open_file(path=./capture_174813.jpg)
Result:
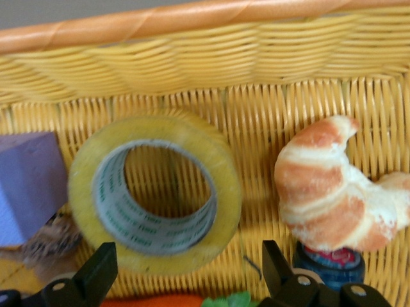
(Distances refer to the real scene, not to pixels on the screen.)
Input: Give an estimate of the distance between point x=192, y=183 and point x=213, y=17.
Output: 12.7 centimeters
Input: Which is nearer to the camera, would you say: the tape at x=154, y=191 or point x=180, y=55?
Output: point x=180, y=55
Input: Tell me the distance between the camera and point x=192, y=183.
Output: 20.2 centimeters
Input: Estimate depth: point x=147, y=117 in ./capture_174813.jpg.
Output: 14.3 centimeters
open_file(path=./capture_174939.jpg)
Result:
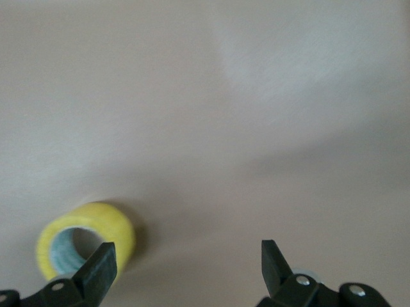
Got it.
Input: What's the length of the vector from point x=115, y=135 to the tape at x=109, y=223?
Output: 11.9 centimeters
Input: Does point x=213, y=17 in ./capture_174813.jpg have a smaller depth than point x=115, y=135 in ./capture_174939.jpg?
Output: yes
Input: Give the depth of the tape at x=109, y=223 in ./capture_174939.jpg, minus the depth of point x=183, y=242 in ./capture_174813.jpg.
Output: 14.2 centimeters
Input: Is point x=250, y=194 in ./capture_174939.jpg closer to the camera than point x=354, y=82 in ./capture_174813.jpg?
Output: no
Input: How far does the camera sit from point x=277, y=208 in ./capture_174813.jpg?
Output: 20.3 centimeters
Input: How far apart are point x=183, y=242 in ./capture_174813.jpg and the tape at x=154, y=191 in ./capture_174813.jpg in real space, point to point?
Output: 5.2 centimeters
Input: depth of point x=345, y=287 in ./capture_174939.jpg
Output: 9.8 centimeters
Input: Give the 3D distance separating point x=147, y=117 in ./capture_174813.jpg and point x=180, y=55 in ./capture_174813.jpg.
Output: 3.9 centimeters
